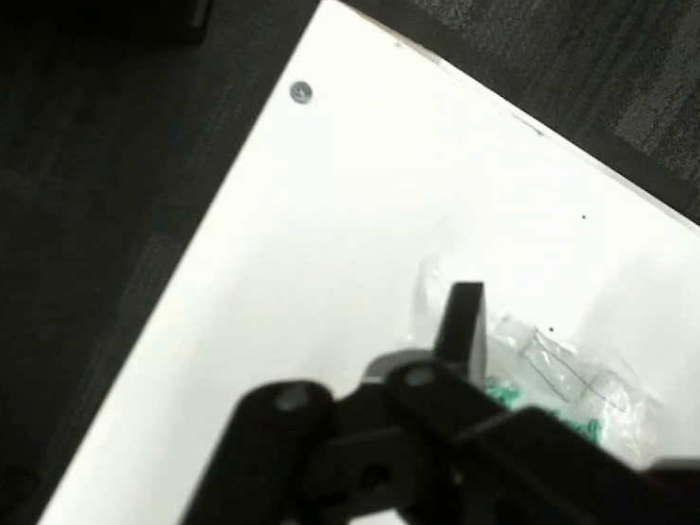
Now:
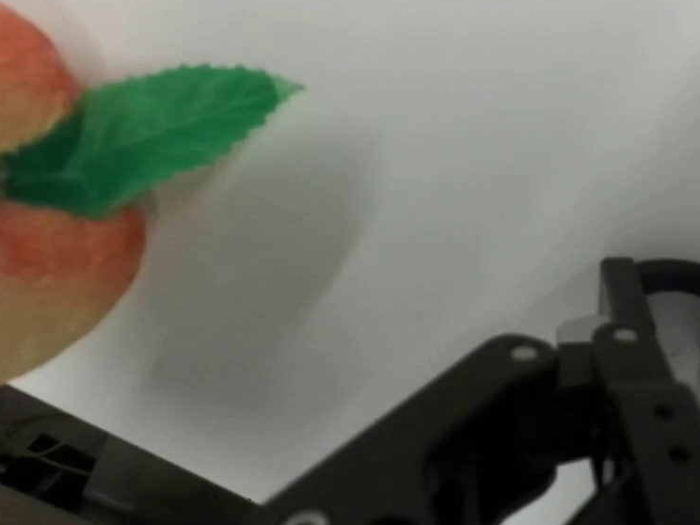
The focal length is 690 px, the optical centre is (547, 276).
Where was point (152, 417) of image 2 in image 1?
out of view
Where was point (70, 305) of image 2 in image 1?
out of view
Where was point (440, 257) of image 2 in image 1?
out of view
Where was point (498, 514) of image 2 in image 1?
on the gripper
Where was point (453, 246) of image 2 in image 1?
out of view
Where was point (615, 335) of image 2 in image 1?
on the gripper
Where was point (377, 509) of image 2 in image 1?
on the gripper
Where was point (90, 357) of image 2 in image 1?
out of view
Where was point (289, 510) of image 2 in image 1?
on the gripper
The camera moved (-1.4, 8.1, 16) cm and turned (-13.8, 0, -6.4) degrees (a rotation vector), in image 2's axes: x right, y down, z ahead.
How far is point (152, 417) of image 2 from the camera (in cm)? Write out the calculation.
Match in image 1: out of view, so can't triangulate
Depth ≈ 18.4 cm
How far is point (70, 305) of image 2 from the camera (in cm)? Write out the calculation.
Match in image 1: out of view, so can't triangulate
Depth ≈ 12.0 cm
